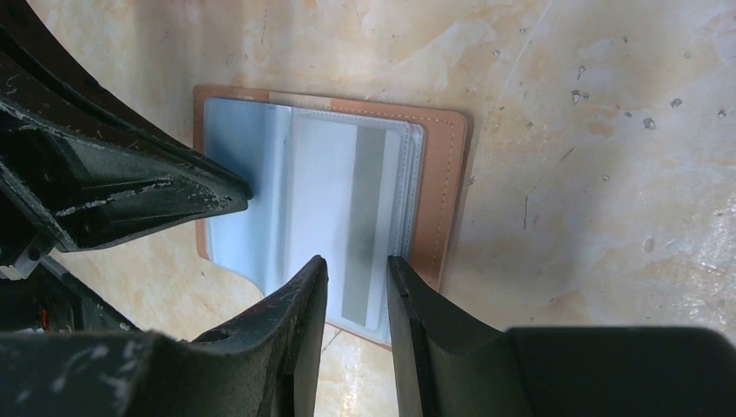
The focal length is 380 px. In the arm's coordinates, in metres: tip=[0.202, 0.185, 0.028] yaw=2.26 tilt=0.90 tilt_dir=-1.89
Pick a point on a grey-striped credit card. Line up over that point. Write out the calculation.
Grey-striped credit card: pixel (367, 200)
Going straight down, the gripper lands at: (380, 253)
Error right in the picture ≈ -0.007 m
Error up in the picture ≈ 0.024 m
Picture right, in the arm's axes = (cos(yaw), sin(yaw)) = (cos(2.26), sin(2.26)) = (-0.636, 0.772)
Picture up, in the arm's axes = (-sin(yaw), cos(yaw)) = (-0.772, -0.636)
Move = error right × picture right + error up × picture up = -0.007 × (-0.636, 0.772) + 0.024 × (-0.772, -0.636) = (-0.014, -0.021) m
Goal = tip + move = (0.202, 0.185) + (-0.014, -0.021) = (0.188, 0.164) m
Distance to move = √((-0.014)² + (-0.021)²) = 0.025 m
Lined up to begin with (within 0.02 m)? 0.025 ≥ 0.02, so no
